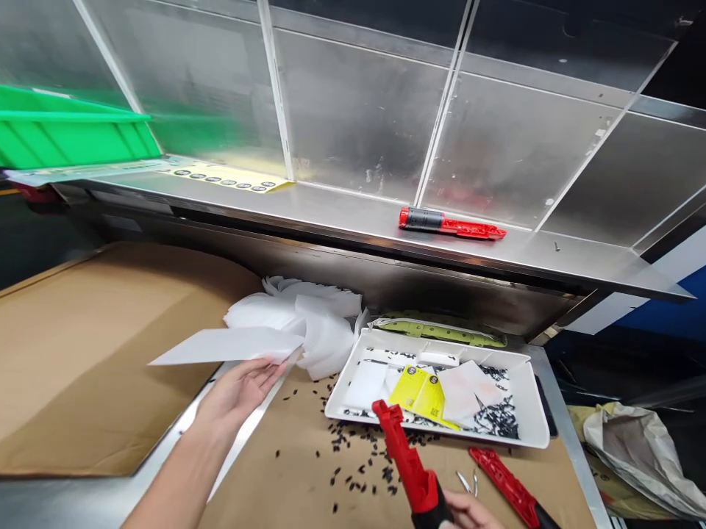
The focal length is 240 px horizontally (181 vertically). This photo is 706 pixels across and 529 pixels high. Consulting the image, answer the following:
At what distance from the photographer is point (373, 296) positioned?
66.3cm

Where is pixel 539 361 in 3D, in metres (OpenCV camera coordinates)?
(0.473, 0.341, 0.516)

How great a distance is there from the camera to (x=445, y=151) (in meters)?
0.319

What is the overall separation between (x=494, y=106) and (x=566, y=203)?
0.701 feet

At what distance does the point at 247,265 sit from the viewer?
2.318 ft

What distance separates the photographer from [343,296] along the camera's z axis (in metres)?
0.639

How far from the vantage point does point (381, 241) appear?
0.308 metres

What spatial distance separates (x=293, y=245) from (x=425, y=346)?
0.421 m

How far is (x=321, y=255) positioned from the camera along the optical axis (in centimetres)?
60.6

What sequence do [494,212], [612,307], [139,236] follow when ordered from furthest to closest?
[139,236] → [612,307] → [494,212]

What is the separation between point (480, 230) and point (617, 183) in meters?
0.226

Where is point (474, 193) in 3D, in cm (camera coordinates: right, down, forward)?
(18.9, -15.1, 34.4)

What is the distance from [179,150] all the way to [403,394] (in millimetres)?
688

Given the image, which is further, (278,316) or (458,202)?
(278,316)

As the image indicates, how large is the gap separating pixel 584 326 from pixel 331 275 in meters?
0.694

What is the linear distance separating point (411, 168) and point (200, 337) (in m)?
0.502

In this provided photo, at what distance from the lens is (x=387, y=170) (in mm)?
376

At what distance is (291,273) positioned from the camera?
68.4 centimetres

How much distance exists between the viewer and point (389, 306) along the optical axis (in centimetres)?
69.3

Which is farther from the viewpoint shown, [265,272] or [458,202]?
[265,272]

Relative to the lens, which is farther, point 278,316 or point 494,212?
point 278,316

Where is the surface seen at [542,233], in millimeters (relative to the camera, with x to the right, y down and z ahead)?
(322, -72, 341)

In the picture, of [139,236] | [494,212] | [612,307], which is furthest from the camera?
[139,236]
